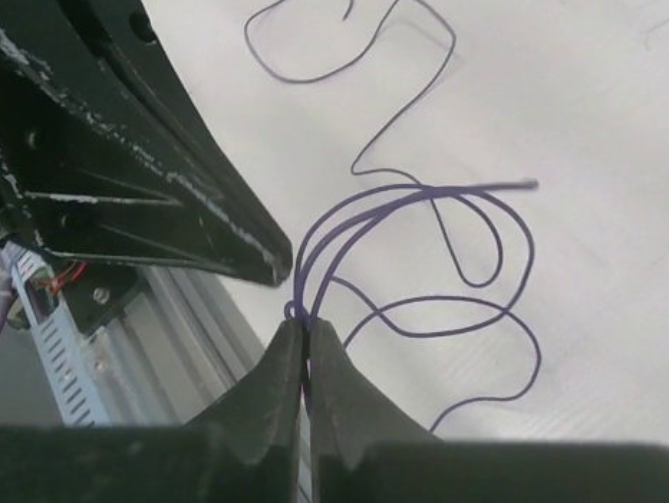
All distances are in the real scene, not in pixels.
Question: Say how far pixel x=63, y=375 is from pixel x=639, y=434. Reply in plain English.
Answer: Best guess: 0.399 meters.

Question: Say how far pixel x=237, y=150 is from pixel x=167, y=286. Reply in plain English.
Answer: Best guess: 0.125 meters.

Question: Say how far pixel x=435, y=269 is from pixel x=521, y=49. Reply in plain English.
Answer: Best guess: 0.164 meters.

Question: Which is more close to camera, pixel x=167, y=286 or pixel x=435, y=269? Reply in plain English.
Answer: That's pixel x=435, y=269.

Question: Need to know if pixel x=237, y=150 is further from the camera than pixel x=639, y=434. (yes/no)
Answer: yes

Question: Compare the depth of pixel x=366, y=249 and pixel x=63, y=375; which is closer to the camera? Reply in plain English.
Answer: Pixel x=366, y=249 is closest.

